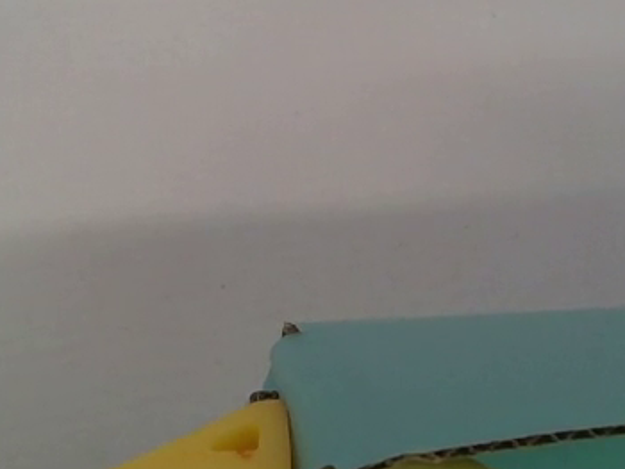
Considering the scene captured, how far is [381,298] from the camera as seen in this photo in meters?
0.216

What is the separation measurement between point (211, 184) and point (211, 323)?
44 mm

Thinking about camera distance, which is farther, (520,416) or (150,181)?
(150,181)

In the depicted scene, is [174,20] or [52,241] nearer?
[52,241]

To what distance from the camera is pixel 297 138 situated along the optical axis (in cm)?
23.1

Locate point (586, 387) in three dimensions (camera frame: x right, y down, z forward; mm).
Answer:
(36, 20, 96)

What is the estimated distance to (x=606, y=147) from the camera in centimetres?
26.2

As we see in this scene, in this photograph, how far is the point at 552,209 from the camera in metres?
0.245

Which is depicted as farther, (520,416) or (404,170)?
(404,170)

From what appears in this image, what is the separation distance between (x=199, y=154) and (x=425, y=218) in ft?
0.251

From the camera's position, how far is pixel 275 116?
0.233m

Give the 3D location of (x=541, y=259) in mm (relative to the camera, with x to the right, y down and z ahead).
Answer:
(76, 8, 236)

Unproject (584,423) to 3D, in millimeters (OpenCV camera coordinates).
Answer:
(33, 23, 87)

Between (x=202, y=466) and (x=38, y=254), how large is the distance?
0.139m

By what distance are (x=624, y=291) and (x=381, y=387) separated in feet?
0.575

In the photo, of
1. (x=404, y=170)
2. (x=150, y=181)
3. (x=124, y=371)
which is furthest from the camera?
(x=404, y=170)

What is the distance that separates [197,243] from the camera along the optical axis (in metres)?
0.209

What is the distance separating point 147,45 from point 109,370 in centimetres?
10.9

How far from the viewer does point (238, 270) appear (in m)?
0.209

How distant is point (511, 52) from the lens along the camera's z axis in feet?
0.887

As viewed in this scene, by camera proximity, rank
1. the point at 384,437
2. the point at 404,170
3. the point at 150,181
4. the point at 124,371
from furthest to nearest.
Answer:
the point at 404,170 > the point at 150,181 > the point at 124,371 > the point at 384,437

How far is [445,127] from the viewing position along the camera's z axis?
0.248m
